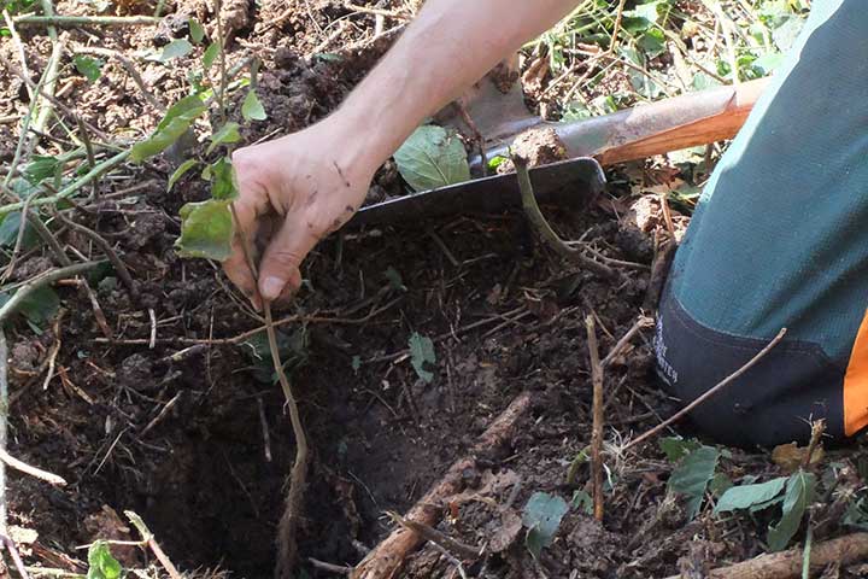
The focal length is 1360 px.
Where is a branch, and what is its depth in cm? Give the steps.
Pixel: (709, 392)
Endpoints: (623, 449), (785, 334)
Span in pixels = √((785 - 623)² + (449 - 334)²) = 199 px
Real span ≈ 15.3 cm
Distance = focal length × real span / span in pixels = 1360 × 15.3 / 199 = 104.6 cm
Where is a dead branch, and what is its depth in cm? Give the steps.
Pixel: (597, 417)
Endpoints: (592, 316), (599, 519)
Span in pixels = √((599 - 592)² + (519 - 316)²) = 203 px
Real span ≈ 15.1 cm
Distance = focal length × real span / span in pixels = 1360 × 15.1 / 203 = 101.2 cm
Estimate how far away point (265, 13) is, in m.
1.472
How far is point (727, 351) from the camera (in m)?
1.165
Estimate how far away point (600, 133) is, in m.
1.335
